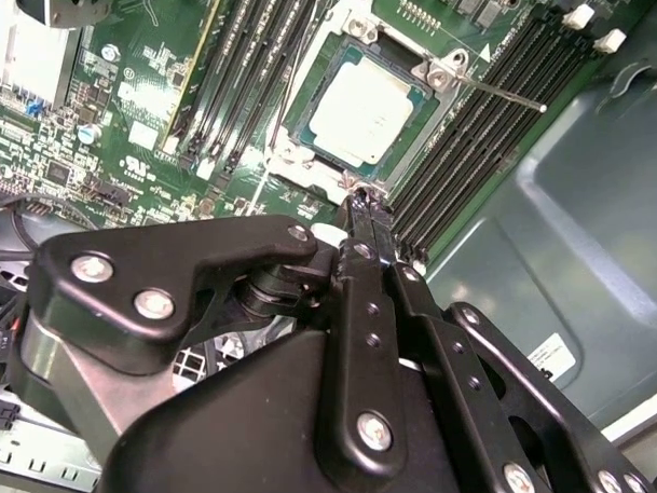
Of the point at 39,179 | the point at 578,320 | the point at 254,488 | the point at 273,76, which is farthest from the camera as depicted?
the point at 39,179

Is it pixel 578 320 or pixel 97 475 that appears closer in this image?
pixel 578 320

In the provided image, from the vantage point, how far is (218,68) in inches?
8.15

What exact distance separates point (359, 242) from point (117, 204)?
0.594ft

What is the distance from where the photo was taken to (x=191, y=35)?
20.3 cm

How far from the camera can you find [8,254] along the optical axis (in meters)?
0.24

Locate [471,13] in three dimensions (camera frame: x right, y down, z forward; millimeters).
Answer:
(66, -107, 194)

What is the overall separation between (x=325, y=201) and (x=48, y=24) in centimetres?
15.0

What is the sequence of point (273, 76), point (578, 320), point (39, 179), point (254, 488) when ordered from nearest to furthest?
point (254, 488) → point (578, 320) → point (273, 76) → point (39, 179)

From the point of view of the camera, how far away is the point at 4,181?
0.796 ft

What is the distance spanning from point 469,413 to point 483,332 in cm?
4.1

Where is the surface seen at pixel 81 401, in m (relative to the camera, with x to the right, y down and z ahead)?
(-0.038, 0.024, 0.064)

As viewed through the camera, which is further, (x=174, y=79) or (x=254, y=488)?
(x=174, y=79)

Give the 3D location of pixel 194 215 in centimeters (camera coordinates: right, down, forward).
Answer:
(-8.0, -1.9, 25.5)

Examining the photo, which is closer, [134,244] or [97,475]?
[134,244]

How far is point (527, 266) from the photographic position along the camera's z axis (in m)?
0.20

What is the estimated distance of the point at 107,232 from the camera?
78 mm

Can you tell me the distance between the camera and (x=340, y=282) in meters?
0.10

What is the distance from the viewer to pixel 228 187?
9.65 inches

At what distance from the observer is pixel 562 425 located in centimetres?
9.2

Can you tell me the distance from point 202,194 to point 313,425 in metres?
0.20

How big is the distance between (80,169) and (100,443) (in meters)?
0.22

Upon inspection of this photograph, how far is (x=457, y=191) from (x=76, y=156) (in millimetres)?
215
